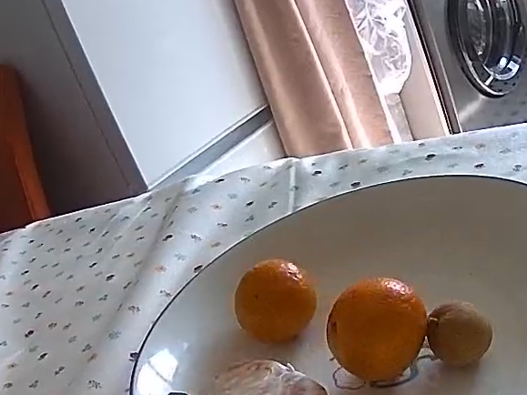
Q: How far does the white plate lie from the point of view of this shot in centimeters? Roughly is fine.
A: Maybe 31 cm.
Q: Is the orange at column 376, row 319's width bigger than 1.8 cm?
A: yep
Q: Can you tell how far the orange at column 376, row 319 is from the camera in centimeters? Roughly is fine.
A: Around 26 cm.
